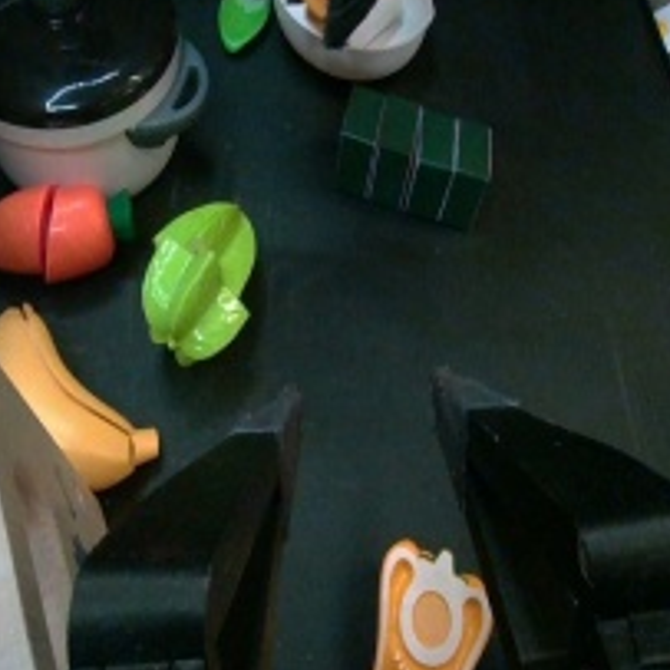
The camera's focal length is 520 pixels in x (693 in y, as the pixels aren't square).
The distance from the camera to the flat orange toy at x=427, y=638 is 20.9 cm.
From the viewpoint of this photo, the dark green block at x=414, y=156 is 30.3 cm away.
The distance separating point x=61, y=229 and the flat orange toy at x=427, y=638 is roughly 22.5 cm.
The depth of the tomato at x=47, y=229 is 26.2 cm.
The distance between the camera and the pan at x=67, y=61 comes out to 25.0 cm.
